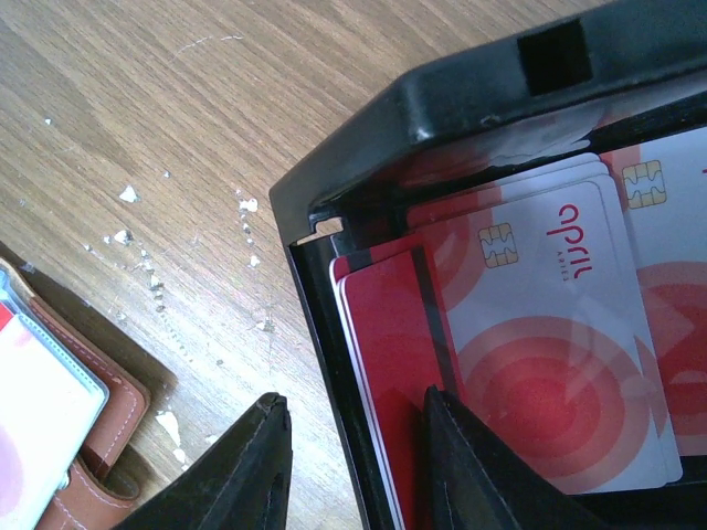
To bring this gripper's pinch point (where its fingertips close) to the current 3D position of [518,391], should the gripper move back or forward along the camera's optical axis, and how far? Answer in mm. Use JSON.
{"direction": "forward", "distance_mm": 20}

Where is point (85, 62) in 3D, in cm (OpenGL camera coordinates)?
(-9.2, 7.0, -14.6)

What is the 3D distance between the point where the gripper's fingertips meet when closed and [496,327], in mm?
45

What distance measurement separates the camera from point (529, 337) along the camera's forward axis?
0.371 feet

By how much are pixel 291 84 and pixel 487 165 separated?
7.2 centimetres

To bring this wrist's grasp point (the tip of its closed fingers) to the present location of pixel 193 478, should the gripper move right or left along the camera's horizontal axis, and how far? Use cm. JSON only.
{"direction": "left", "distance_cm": 2.3}

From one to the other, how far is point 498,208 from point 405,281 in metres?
0.031

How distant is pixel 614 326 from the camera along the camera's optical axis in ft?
0.359

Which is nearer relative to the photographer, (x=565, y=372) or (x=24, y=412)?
(x=565, y=372)

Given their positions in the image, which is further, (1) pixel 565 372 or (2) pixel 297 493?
(2) pixel 297 493

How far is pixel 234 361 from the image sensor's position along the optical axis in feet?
0.487

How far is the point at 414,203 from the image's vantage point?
0.368ft

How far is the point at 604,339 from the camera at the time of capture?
0.110 metres

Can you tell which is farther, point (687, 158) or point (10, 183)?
point (10, 183)

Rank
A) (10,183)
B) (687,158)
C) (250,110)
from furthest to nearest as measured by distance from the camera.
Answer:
(10,183)
(250,110)
(687,158)

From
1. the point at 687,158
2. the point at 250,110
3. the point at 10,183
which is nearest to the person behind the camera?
the point at 687,158

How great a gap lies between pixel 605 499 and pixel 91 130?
198 millimetres

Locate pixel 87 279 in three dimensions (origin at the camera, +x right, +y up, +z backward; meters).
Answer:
(-0.098, -0.005, -0.157)

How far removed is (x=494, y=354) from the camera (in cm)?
11.6

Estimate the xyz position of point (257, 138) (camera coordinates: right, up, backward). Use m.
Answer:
(-0.031, 0.041, -0.137)

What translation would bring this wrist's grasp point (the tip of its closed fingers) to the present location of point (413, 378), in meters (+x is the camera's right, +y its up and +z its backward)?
(0.013, 0.008, -0.001)

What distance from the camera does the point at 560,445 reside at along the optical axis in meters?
0.116

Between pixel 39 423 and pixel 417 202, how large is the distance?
0.494 ft

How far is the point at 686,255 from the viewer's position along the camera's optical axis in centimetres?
10.7

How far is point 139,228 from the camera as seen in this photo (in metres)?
0.150

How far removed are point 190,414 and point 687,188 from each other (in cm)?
16.6

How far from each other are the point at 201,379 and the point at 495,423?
9.9 centimetres
